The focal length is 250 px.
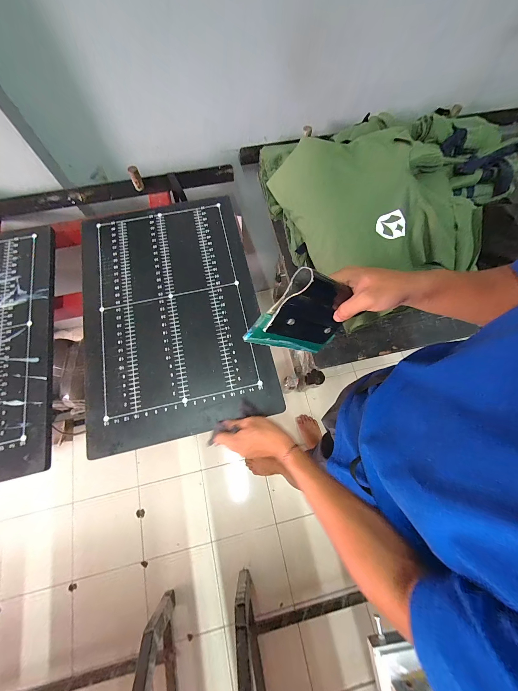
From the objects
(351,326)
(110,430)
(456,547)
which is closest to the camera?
(456,547)

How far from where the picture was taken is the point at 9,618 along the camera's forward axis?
109.6cm

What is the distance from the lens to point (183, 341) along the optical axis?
0.564 m

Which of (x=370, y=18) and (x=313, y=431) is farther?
(x=313, y=431)

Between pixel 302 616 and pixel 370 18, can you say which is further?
pixel 302 616

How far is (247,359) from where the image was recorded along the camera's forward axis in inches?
21.56

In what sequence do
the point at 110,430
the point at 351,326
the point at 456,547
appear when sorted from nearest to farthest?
the point at 456,547 < the point at 351,326 < the point at 110,430

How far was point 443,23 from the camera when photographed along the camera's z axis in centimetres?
58.2

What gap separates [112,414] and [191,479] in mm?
918

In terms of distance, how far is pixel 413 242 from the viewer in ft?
1.463

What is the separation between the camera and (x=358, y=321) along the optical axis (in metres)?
0.421

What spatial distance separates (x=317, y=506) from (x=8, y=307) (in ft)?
2.536

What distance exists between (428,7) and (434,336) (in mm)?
680

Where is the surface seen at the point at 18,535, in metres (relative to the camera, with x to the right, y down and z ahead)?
(-1.146, 0.902, 1.195)

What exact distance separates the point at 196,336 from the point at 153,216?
0.376 metres

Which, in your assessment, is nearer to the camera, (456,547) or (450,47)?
(456,547)

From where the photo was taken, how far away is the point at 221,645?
3.576 feet

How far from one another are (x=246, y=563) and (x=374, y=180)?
154.9 cm

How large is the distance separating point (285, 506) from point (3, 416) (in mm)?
1190

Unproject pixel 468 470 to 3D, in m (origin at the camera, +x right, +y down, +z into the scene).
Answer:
(0.190, 0.113, 0.227)

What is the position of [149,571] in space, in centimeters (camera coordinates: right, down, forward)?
(-49.9, 103.2, 114.8)

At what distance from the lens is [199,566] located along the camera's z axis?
1.166m

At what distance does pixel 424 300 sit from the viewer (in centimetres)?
34.7
